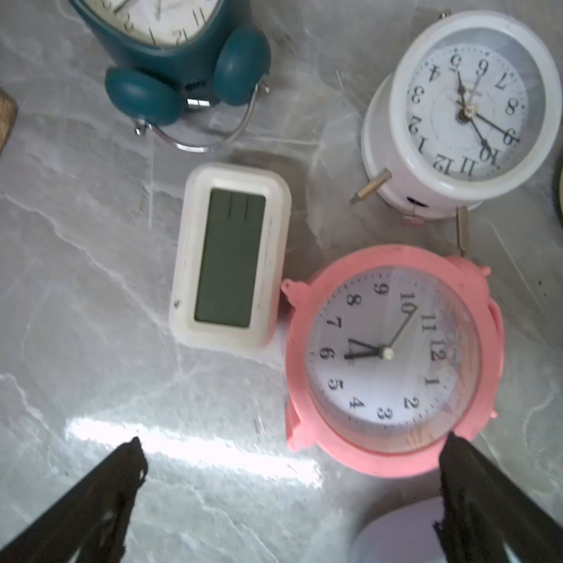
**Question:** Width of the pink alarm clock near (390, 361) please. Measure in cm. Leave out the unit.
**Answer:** 10.7

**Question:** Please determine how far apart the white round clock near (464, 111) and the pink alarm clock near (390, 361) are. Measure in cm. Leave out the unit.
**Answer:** 12.0

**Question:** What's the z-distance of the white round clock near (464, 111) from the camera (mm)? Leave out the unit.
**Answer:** 152

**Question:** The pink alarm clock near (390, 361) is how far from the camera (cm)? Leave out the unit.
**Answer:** 16.6

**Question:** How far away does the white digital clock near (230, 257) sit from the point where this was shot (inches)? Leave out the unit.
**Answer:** 6.3

